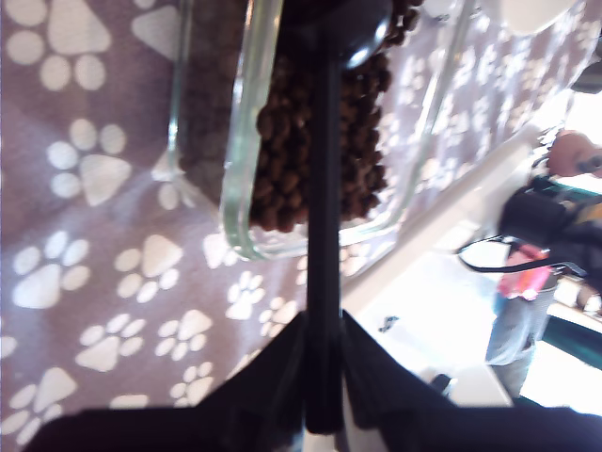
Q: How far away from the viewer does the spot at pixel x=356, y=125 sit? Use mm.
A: roughly 192 mm
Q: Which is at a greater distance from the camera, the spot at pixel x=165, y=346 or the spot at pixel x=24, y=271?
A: the spot at pixel x=165, y=346
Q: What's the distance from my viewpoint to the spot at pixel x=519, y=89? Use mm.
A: roughly 442 mm
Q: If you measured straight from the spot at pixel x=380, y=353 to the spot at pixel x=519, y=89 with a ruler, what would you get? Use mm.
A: roughly 434 mm
